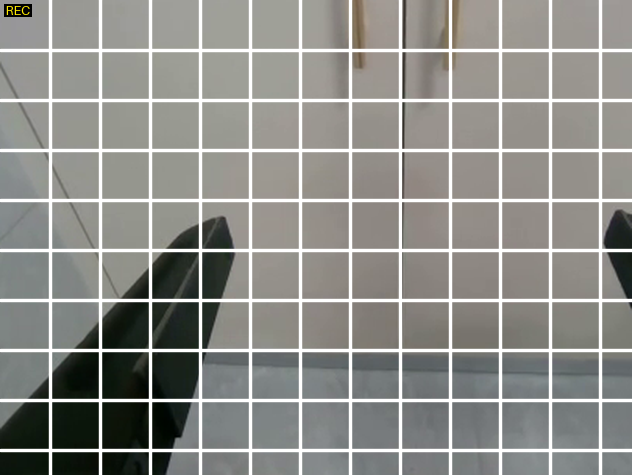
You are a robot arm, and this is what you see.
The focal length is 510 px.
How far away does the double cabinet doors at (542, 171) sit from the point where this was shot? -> The double cabinet doors at (542, 171) sits about 525 mm away.
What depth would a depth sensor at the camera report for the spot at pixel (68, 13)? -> The camera is 492 mm from the spot at pixel (68, 13).
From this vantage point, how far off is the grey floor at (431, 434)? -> 750 mm.
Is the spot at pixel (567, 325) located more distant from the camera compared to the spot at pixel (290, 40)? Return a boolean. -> True
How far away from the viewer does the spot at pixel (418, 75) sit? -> The spot at pixel (418, 75) sits about 480 mm away.
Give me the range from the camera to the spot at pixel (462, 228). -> Roughly 586 mm from the viewpoint.
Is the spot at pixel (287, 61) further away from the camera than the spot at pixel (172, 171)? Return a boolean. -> False
